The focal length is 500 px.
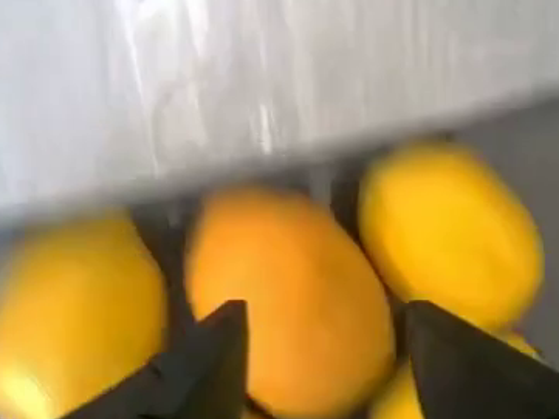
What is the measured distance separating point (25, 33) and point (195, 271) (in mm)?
107

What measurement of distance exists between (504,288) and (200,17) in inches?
5.43

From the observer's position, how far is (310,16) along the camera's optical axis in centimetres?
19.0

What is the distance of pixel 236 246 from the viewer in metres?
0.133

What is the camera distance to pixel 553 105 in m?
0.207

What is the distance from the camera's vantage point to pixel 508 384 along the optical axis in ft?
0.217

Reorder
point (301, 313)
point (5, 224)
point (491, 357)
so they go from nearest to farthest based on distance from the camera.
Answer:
point (491, 357), point (301, 313), point (5, 224)

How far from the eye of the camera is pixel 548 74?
20.6 cm

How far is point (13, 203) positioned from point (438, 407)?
15.7cm

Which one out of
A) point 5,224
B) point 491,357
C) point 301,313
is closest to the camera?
point 491,357

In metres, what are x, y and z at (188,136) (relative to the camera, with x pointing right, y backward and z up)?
(-0.033, -0.185, 0.026)

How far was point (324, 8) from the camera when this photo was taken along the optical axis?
19.1 centimetres

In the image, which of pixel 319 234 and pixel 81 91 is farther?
pixel 81 91

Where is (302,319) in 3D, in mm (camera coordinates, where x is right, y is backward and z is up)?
(6, -133, -30)

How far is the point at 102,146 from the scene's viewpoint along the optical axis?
18.1 centimetres

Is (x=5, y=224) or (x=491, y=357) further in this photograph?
(x=5, y=224)

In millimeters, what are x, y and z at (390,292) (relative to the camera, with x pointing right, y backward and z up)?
(35, -156, -26)

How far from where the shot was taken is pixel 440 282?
5.88 inches

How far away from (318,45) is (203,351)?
14.4 centimetres

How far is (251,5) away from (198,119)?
0.150 ft

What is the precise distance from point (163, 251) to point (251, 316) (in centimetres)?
6.6

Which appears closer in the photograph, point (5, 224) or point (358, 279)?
point (358, 279)

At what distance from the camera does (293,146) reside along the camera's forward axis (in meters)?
0.191
